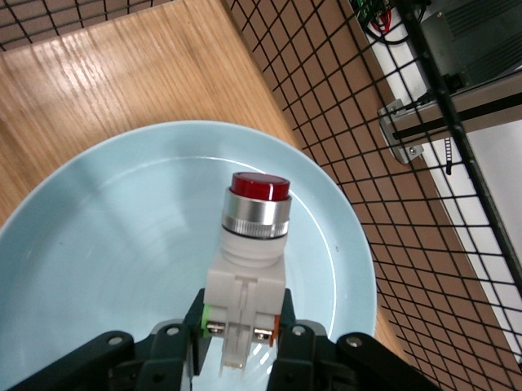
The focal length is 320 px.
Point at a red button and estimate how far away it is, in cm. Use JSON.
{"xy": [250, 185], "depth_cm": 11.6}
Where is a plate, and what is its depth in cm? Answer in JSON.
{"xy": [108, 248], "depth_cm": 14.5}
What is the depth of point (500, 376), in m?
0.473
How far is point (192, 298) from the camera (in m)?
0.162
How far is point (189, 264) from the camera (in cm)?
16.1
